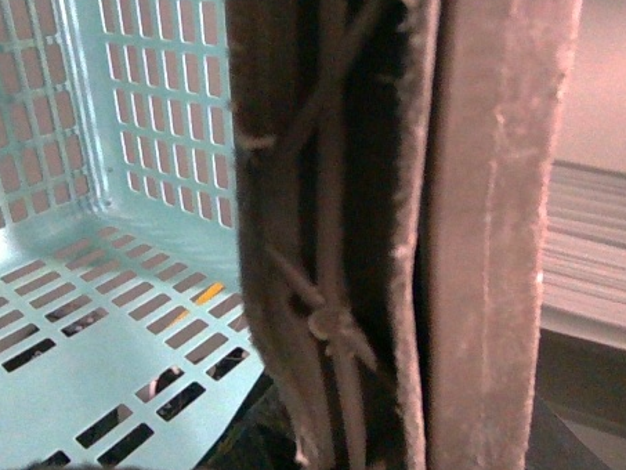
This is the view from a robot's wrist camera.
* **distance from the surface at column 201, row 102 to the surface at column 42, row 303 (inches):** 5.5
* **further back: the surface at column 101, row 415 or the surface at column 107, row 8:** surface at column 107, row 8
* **range to the surface at column 42, row 303 (inches):** 12.0
* **the surface at column 198, row 36 z distance from camera (inches):** 11.2
* **camera depth of the surface at column 201, row 102 (inches):** 11.9
* **camera range to the surface at column 138, row 36 (inches):** 12.0
* **depth reading for the surface at column 54, row 86 (inches):** 12.7
